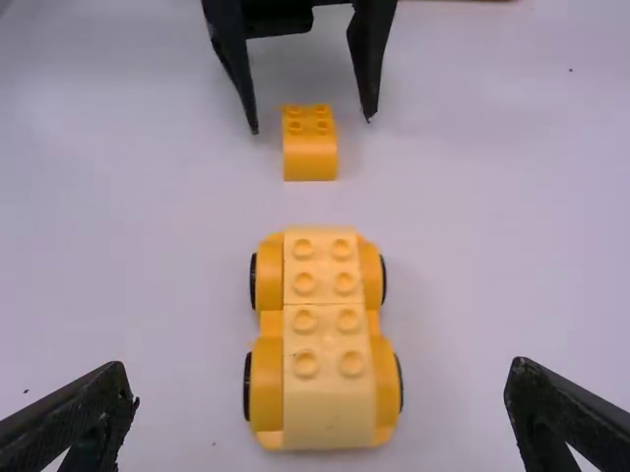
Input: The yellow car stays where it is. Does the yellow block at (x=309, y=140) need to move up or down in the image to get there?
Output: down
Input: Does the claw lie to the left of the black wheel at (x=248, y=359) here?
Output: Nope
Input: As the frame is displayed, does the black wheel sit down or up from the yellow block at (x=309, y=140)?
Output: down
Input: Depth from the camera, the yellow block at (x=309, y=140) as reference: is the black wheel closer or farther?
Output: closer
